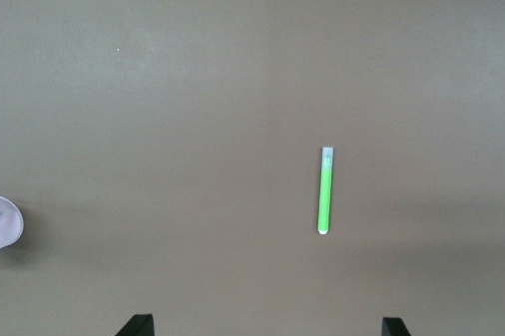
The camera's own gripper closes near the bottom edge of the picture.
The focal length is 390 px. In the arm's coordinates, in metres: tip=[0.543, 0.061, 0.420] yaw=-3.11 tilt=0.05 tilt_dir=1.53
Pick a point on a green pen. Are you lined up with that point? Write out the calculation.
Green pen: pixel (327, 151)
Going straight down, the gripper lands at: (288, 177)
Error right in the image ≈ 0.058 m
Error up in the image ≈ 0.040 m
Image right, in the arm's axes = (cos(yaw), sin(yaw)) = (cos(-3.11), sin(-3.11)) = (-1.000, -0.032)
Image up, in the arm's axes = (-sin(yaw), cos(yaw)) = (0.032, -1.000)
Move = error right * image right + error up * image up = 0.058 * (-1.000, -0.032) + 0.040 * (0.032, -1.000) = (-0.057, -0.042) m
New position = tip + move = (0.543, 0.061) + (-0.057, -0.042) = (0.486, 0.019) m
Length of the move = sqrt((-0.057)^2 + (-0.042)^2) = 0.071 m
Lined up (within 0.02 m)? 0.071 >= 0.02, so no
